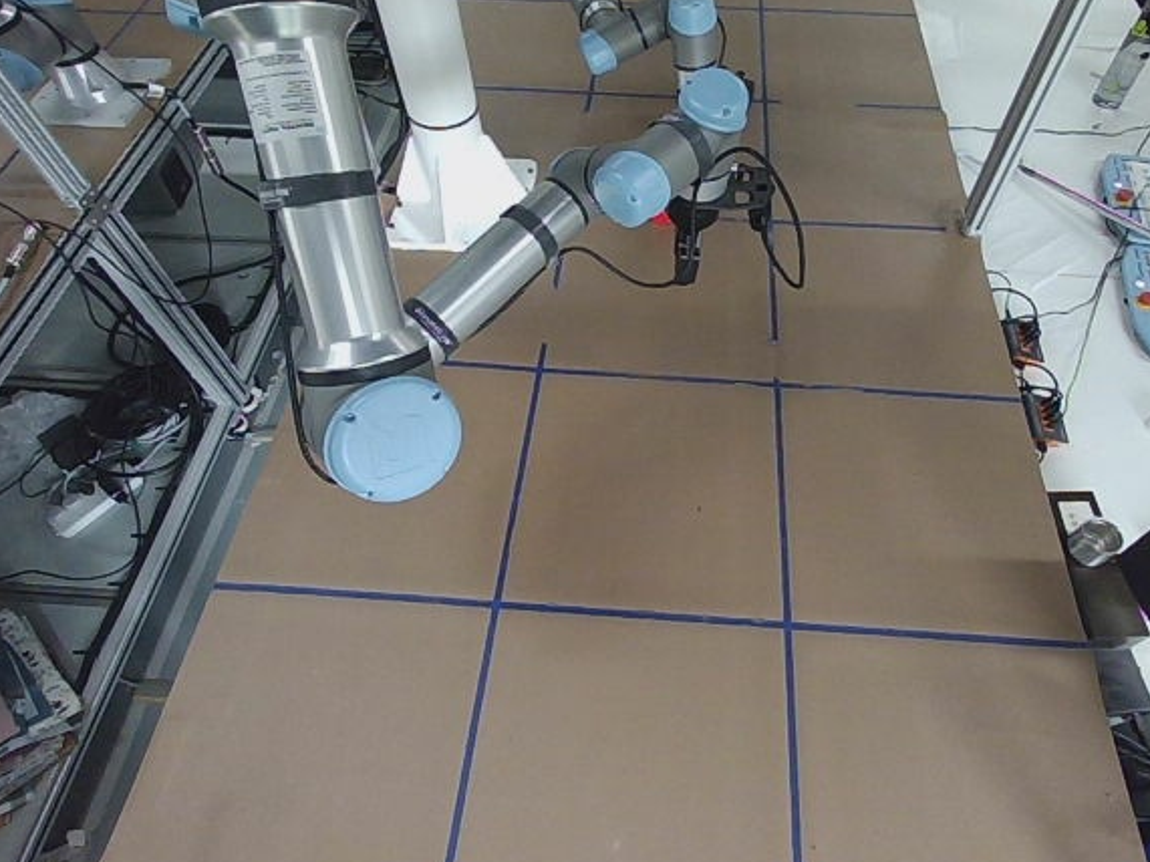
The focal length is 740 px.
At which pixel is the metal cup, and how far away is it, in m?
(1092, 544), 1.086 m
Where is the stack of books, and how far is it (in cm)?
(37, 715), 153.3 cm
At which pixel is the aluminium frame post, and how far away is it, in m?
(1064, 47), 1.115 m
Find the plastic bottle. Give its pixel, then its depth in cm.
(1118, 83), 181.2 cm
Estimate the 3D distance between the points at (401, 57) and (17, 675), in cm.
151.2
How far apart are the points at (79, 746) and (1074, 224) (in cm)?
244.5
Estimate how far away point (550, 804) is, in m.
0.886
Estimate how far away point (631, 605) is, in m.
1.023
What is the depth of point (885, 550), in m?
1.071
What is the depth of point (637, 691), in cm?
95.9
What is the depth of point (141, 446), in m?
1.982
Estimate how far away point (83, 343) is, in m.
2.214
